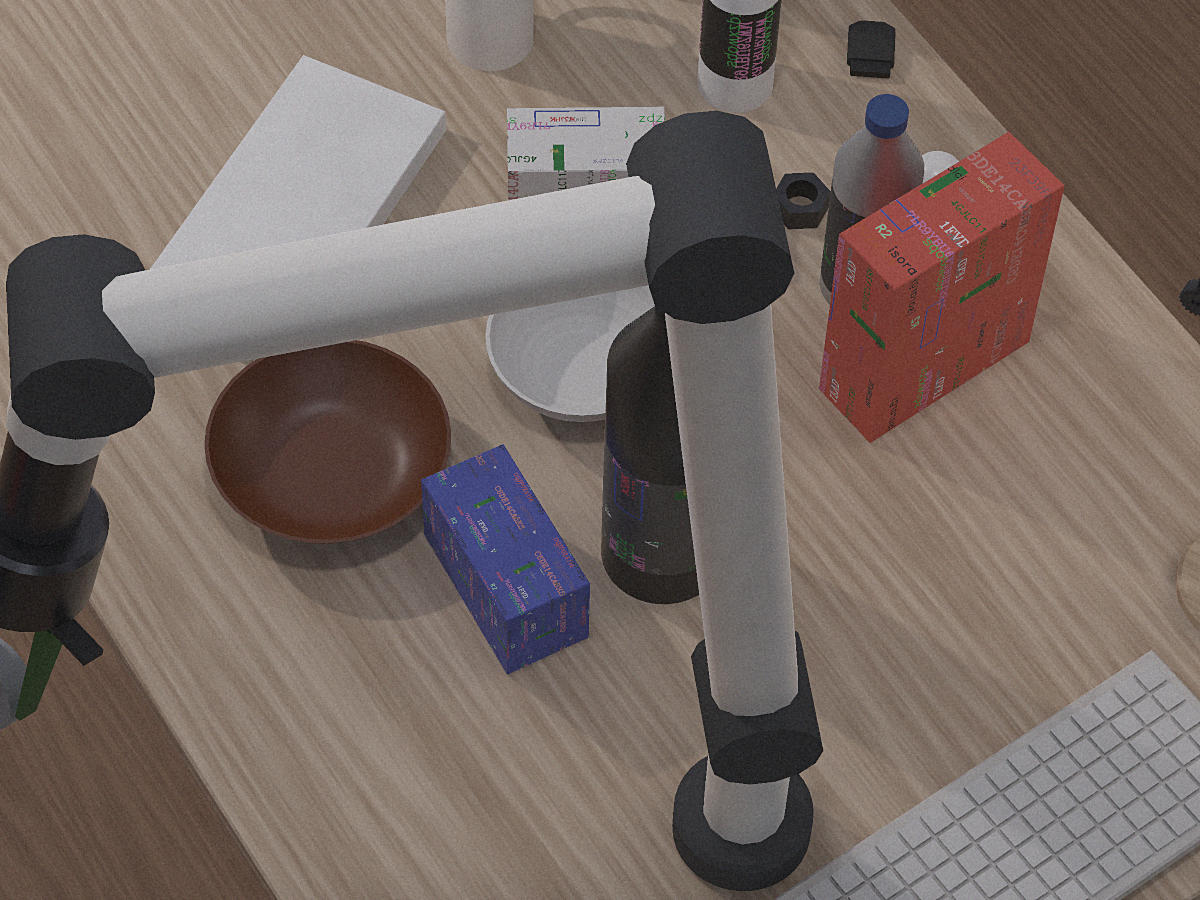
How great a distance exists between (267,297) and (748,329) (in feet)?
0.794

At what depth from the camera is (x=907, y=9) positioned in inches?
146.17

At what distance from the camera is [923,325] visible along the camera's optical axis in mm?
2200

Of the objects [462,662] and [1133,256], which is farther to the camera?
[1133,256]

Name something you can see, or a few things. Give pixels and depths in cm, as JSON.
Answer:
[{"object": "plug", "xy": [871, 49], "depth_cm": 248.0}, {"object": "box", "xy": [506, 558], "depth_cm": 214.2}]

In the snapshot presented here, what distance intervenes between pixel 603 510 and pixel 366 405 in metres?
0.220

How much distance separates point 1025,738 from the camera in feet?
7.022

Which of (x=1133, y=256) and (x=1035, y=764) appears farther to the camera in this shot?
(x=1133, y=256)

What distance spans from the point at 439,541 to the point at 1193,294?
0.554 m

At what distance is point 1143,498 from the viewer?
7.434ft

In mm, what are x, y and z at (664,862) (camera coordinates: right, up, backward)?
(43, -277, -2100)

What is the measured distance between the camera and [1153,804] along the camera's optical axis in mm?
2111

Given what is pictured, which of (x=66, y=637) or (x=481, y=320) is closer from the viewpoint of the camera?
(x=66, y=637)

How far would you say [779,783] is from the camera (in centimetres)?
201.3

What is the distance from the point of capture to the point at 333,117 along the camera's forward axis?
2417 millimetres

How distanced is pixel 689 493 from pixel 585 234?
25.8 centimetres

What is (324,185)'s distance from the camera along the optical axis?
2.380m

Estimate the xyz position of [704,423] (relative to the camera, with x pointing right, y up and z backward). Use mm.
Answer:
(55, 14, -1648)
